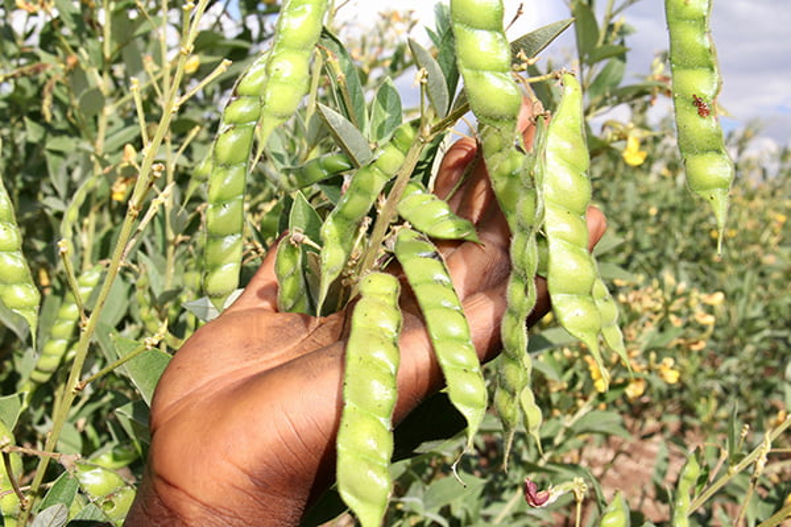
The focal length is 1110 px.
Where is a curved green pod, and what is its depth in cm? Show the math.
Pixel: (571, 221)
Edge pixels: (563, 77), (605, 382)
Apparent size = √((605 - 563)² + (382 - 77)²) = 308 px
Physical size ≈ 8.9 cm
Distance from the camera = focal length × physical size / apparent size = 1110 × 8.9 / 308 = 32.1 cm
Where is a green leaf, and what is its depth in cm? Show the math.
Pixel: (348, 83)
Edge pixels: (326, 29), (363, 129)
Apparent size = √((363 - 326)² + (129 - 29)²) = 107 px
Physical size ≈ 3.6 cm
Distance from the camera = focal length × physical size / apparent size = 1110 × 3.6 / 107 = 37.3 cm
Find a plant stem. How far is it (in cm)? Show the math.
Pixel: (393, 202)
Edge pixels: (360, 276), (423, 132)
Apparent size = √((423 - 360)² + (276 - 132)²) = 157 px
Physical size ≈ 4.9 cm
Distance from the camera = focal length × physical size / apparent size = 1110 × 4.9 / 157 = 34.6 cm
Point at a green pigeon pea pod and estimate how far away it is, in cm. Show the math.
Pixel: (516, 319)
Edge pixels: (505, 464), (542, 135)
Apparent size = √((542 - 505)² + (464 - 135)²) = 331 px
Physical size ≈ 9.4 cm
Distance from the camera = focal length × physical size / apparent size = 1110 × 9.4 / 331 = 31.5 cm
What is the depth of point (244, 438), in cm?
31.1
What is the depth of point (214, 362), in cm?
34.5
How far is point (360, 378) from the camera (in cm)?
29.9
